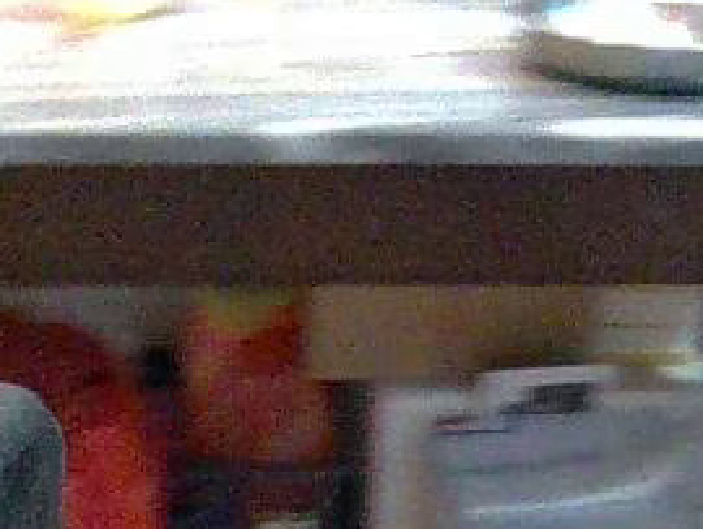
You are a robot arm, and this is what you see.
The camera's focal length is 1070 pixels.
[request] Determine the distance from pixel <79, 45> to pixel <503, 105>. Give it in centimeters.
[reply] 26.6
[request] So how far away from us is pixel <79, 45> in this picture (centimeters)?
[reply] 65.0
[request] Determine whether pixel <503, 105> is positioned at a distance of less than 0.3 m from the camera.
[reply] no
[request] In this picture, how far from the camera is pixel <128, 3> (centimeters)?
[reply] 70.2
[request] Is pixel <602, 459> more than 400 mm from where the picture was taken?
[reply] yes
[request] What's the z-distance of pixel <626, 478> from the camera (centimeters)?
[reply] 99.0
